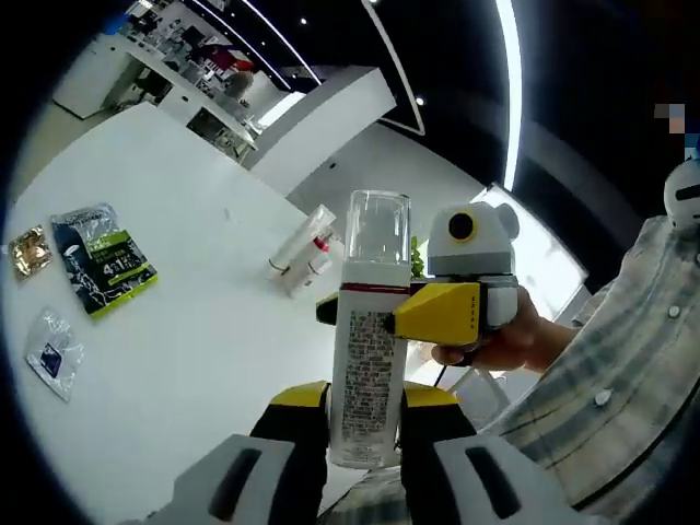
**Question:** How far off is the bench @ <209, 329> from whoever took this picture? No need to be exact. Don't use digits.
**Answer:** Twenty-three centimetres

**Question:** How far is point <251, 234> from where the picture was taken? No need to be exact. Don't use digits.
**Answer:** Fifty-one centimetres

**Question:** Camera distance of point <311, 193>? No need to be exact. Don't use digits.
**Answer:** Three hundred forty-one centimetres

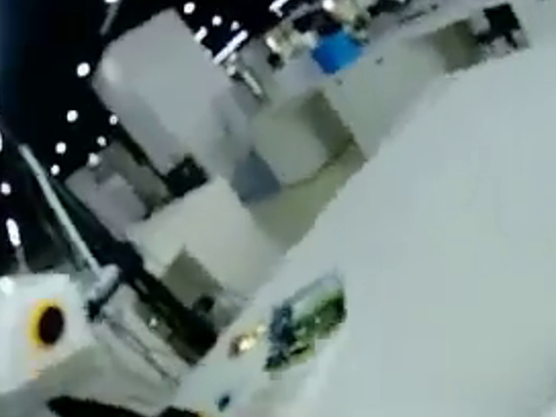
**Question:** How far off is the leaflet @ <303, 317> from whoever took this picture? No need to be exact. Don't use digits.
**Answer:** Fifty-one centimetres

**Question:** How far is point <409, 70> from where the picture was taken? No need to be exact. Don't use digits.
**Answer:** Two hundred fifty-nine centimetres

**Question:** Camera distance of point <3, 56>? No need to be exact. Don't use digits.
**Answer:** Three hundred twenty-three centimetres

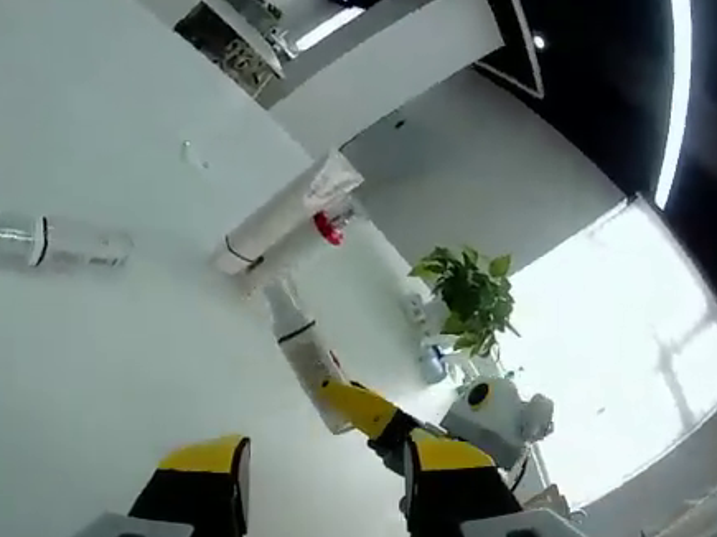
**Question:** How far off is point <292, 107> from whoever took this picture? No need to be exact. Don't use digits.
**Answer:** Two hundred fifty-five centimetres

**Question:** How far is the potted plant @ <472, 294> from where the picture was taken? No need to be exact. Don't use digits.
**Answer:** One hundred two centimetres

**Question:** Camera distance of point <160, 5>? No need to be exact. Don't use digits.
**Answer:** One hundred thirty-nine centimetres

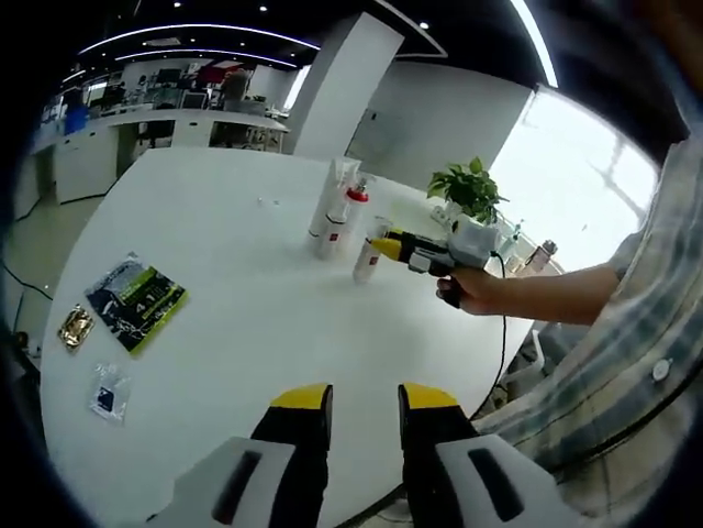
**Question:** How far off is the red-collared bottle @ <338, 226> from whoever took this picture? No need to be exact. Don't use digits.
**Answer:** Thirty-nine centimetres

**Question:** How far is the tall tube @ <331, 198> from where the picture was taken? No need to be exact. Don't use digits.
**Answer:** Thirty-eight centimetres

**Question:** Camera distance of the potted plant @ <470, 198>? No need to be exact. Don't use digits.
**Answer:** Ninety-three centimetres

